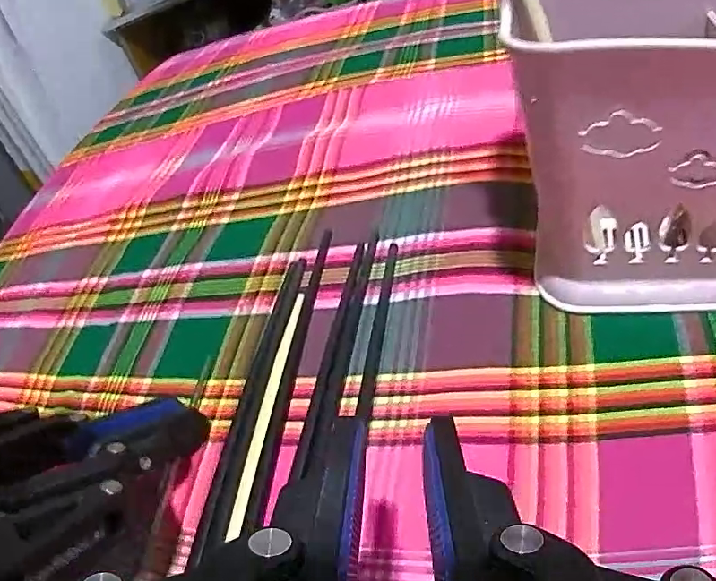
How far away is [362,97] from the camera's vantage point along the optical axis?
38.1cm

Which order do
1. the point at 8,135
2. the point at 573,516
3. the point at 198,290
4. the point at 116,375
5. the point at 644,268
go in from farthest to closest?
the point at 8,135 → the point at 198,290 → the point at 116,375 → the point at 644,268 → the point at 573,516

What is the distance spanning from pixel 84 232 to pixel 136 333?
15.2cm

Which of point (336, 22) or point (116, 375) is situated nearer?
point (116, 375)

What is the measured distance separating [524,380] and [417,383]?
1.62 inches

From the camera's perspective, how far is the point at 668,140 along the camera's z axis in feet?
0.477

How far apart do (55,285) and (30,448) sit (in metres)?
0.201

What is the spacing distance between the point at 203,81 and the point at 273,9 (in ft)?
2.884

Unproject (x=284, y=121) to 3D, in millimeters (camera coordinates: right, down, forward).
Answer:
(-56, -127, 399)

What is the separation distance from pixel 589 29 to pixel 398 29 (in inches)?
13.44

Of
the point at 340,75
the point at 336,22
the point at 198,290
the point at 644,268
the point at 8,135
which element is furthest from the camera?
the point at 8,135

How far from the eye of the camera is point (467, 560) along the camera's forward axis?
7.6cm

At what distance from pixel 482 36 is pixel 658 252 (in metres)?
0.293

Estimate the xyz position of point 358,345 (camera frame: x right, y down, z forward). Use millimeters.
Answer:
(0, 23, 232)

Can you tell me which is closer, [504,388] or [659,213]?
[659,213]

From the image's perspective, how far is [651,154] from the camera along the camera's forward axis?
0.151 metres

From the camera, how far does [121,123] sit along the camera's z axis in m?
0.536

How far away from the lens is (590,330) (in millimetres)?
199

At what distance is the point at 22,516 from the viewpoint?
13.1 cm

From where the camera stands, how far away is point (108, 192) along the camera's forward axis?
1.372ft

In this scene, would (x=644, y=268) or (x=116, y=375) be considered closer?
(x=644, y=268)

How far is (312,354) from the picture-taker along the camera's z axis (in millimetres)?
236

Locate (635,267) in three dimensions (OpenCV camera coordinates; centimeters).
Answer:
(10.3, -0.9, 18.8)
